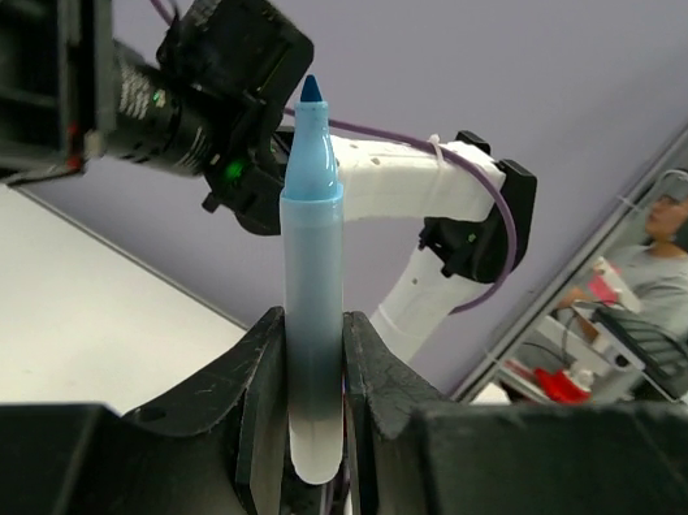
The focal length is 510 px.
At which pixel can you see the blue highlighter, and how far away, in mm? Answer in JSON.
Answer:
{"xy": [311, 229], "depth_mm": 116}

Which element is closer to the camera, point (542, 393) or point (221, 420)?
point (221, 420)

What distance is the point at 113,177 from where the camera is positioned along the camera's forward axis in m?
0.84

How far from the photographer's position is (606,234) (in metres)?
0.80

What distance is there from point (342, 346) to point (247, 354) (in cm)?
2.6

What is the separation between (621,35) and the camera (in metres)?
0.73

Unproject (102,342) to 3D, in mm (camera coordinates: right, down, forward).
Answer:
(-303, 107, 628)

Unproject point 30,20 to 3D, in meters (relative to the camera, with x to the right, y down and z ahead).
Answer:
(-0.126, -0.096, 0.202)

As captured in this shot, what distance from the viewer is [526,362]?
152.7 centimetres

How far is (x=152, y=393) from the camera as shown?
611mm

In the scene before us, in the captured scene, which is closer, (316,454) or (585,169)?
(316,454)

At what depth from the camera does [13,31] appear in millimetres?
198

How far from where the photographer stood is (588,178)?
2.631 ft

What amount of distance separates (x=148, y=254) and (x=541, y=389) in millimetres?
1119

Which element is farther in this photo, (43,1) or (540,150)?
(540,150)

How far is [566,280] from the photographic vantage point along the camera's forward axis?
0.84 meters

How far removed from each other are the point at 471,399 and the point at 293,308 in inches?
33.24

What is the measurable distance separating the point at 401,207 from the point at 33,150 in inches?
10.81
